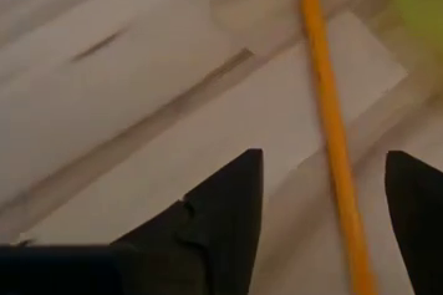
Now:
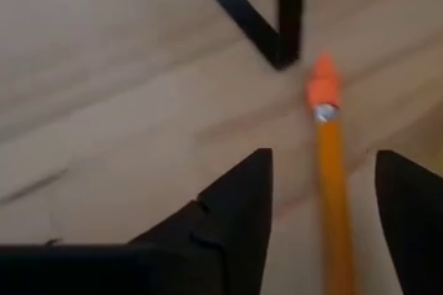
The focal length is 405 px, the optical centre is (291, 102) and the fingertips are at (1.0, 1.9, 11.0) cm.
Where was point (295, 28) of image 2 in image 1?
out of view
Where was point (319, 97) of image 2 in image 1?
out of view
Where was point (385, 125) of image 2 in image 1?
out of view
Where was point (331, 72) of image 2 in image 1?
out of view
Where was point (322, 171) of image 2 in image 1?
[307, 23]
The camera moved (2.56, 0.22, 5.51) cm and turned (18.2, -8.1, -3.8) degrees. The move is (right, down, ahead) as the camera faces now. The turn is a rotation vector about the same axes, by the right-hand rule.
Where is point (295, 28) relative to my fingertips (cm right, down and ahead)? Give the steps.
In image 1: out of view, so can't triangulate
Depth ≈ 15.3 cm
Right of the camera = (x − centre x) × depth / focal length = (295 − 291) × 15.3 / 405 = 0.2 cm
Down from the camera = (y − centre y) × depth / focal length = (28 − 102) × 15.3 / 405 = -2.8 cm
Offset = (right, down, depth) − fingertips = (0.2, -2.8, 15.3) − (1.0, 1.9, 11.0) = (-0.8, -4.7, 4.3) cm
Between the fingers? no
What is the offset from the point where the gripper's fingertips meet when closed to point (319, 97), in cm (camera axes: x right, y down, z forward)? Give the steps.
In image 1: out of view, so can't triangulate
Depth ≈ 15.3 cm
Right of the camera = (x − centre x) × depth / focal length = (319 − 291) × 15.3 / 405 = 1.1 cm
Down from the camera = (y − centre y) × depth / focal length = (97 − 102) × 15.3 / 405 = -0.2 cm
Offset = (right, down, depth) − fingertips = (1.1, -0.2, 15.3) − (1.0, 1.9, 11.0) = (0.1, -2.1, 4.3) cm
Between the fingers? no
